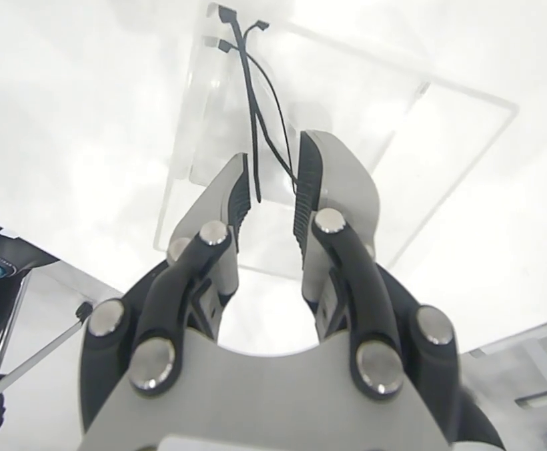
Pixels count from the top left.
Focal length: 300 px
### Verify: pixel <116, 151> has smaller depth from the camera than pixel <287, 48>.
no

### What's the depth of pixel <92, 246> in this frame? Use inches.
Roughly 7.3 inches from the viewpoint.

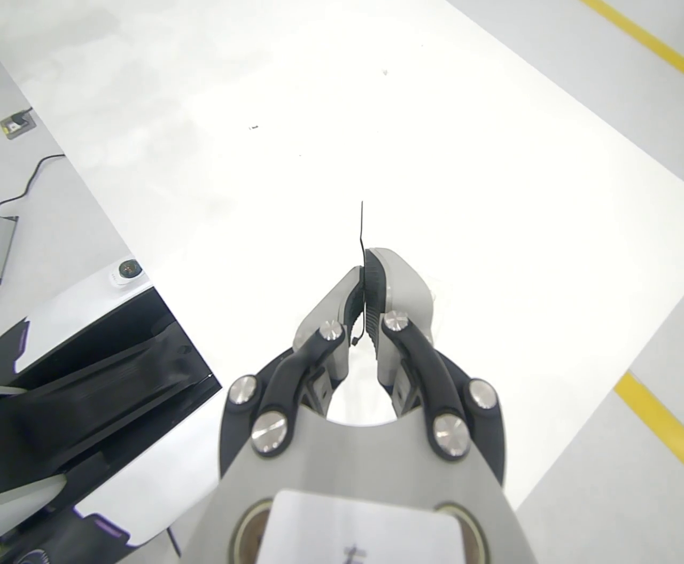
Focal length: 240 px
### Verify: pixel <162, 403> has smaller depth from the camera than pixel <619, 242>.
no

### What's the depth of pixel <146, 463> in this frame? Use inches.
Roughly 19.2 inches from the viewpoint.

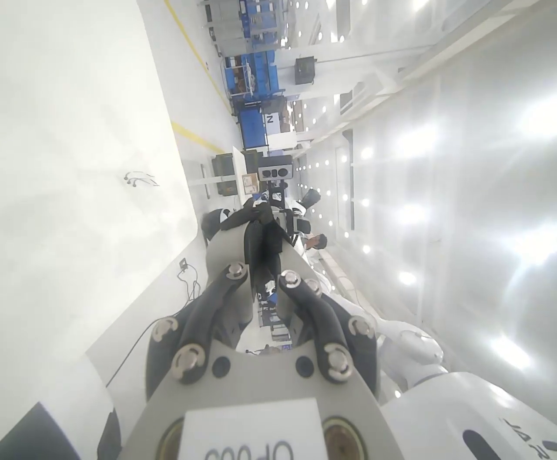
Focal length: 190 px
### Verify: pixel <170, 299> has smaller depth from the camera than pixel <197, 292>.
yes

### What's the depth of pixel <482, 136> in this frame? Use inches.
Roughly 124.0 inches from the viewpoint.

